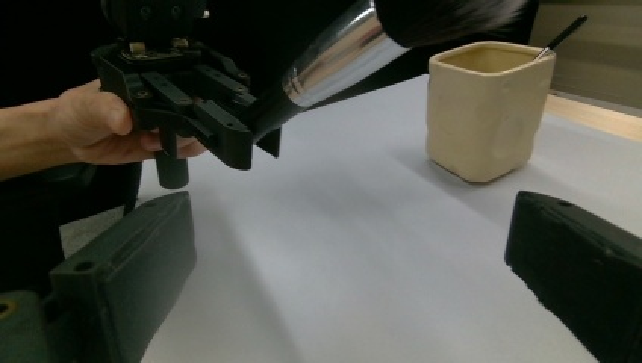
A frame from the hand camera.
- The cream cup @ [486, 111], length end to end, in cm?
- close to 13.7 cm
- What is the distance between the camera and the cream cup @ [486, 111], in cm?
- About 26.7 cm from the camera.
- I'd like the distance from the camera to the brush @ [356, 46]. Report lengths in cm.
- Roughly 10.2 cm.
